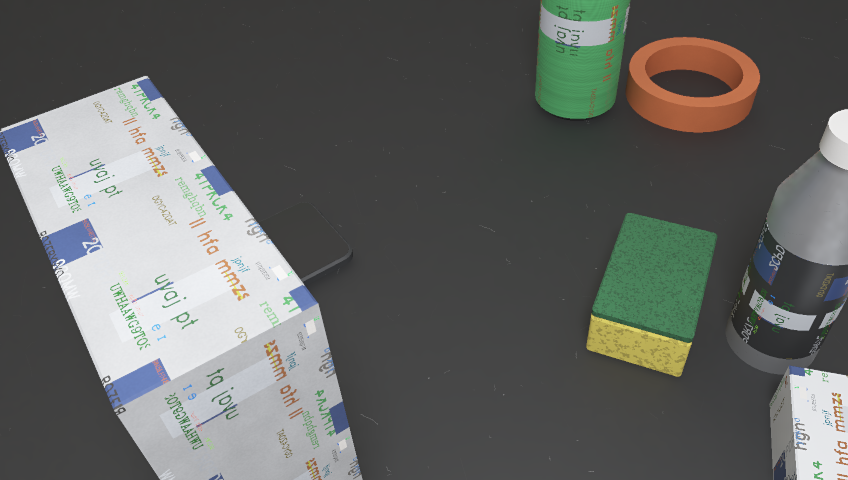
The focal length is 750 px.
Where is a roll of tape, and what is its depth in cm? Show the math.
Pixel: (692, 108)
Edge pixels: (628, 74), (754, 95)
Size in the image = sqrt((754 - 628)**2 + (95 - 74)**2) = 128 px
Actual size ~ 9.6 cm
Depth = focal length * actual size / size in the image = 750 * 9.6 / 128 = 56.2 cm
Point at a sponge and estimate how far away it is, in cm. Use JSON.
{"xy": [652, 293], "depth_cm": 42.6}
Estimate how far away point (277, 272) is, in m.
0.226
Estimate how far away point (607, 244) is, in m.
0.508
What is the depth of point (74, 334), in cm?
48.0
